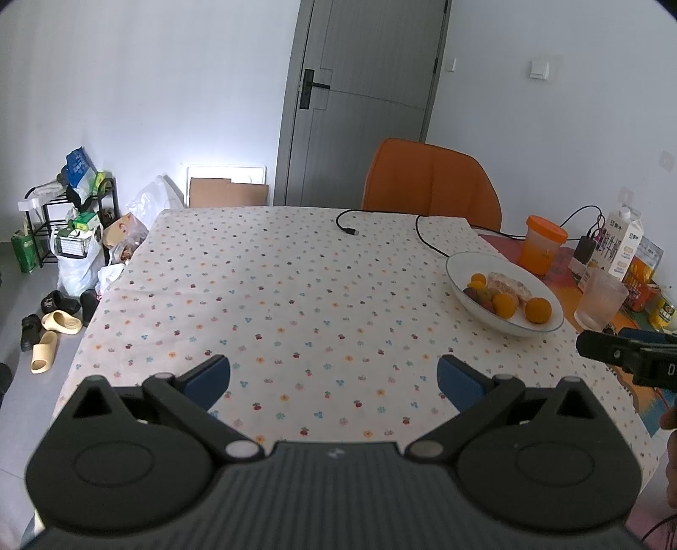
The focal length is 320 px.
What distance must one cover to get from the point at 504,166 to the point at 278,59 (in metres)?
1.275

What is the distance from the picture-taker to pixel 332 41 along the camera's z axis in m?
1.346

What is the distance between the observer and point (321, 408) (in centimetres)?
25.9

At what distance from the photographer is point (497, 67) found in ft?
3.563

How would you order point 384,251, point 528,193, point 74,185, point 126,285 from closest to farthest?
point 126,285 → point 384,251 → point 528,193 → point 74,185

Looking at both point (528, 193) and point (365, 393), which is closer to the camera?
point (365, 393)

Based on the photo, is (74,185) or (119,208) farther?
(119,208)

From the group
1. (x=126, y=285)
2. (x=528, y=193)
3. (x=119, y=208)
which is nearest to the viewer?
(x=126, y=285)

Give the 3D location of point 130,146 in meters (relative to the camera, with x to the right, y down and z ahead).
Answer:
(-1.174, -0.779, 1.397)

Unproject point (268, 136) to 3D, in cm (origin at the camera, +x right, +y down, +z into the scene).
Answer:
(-37.5, -81.9, 160.2)

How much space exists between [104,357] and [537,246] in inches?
29.52

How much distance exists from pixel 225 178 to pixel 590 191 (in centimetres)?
173.3

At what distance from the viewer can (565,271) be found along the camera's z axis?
64.7cm

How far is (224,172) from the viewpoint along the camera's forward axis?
1.631m

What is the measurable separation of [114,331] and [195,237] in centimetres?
23.9

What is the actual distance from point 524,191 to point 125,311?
1349 millimetres

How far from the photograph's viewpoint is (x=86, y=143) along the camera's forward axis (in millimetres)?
1284

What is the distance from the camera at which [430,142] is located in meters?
1.741

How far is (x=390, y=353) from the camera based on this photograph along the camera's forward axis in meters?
0.329

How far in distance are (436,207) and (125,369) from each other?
910mm

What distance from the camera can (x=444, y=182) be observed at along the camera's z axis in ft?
2.980

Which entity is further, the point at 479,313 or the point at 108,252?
the point at 108,252

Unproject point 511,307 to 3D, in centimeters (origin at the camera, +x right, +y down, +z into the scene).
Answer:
(24.9, 3.6, 39.4)
